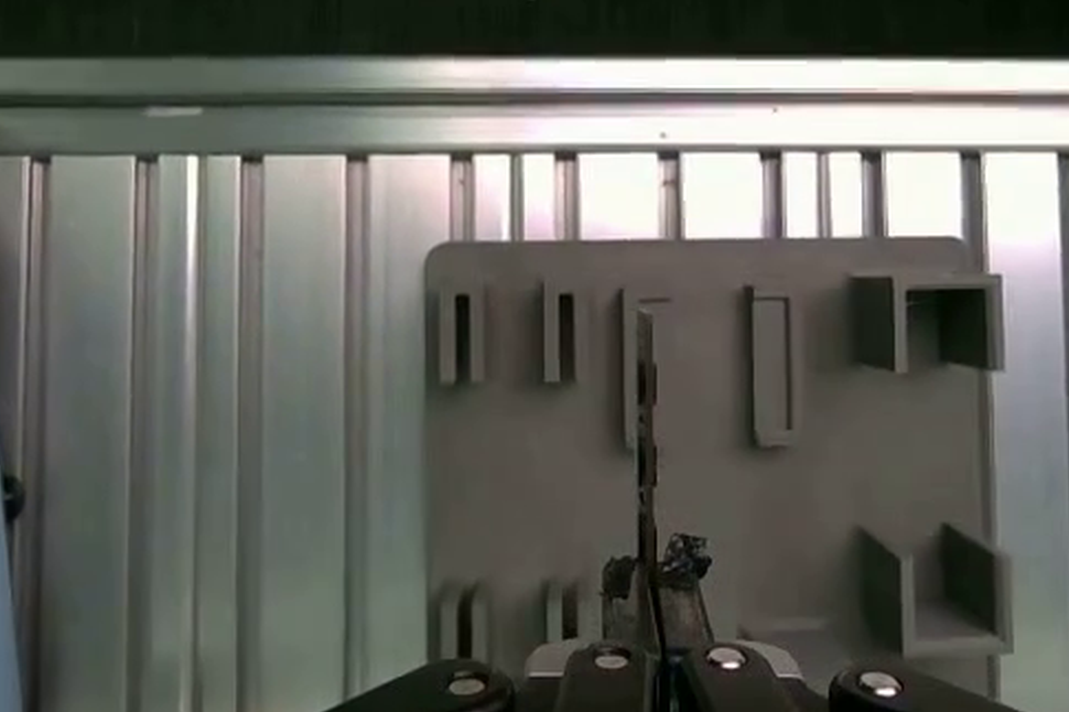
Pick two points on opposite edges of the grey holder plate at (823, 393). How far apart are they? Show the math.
True span ≈ 20.9 cm
Opposite edges: (431, 469), (988, 463)
Span in the image = √((988 − 431)² + (469 − 463)²) = 557 px
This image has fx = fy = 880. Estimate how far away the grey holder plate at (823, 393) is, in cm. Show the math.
Depth = focal length × true span ÷ span in the image = 880 × 20.9 ÷ 557 = 33.0 cm
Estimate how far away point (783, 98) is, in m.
0.339
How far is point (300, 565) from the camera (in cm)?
32.1
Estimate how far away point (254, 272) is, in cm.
32.7
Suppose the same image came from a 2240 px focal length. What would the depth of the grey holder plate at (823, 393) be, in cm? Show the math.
Depth = focal length × true span ÷ span in the image = 2240 × 20.9 ÷ 557 = 84.1 cm
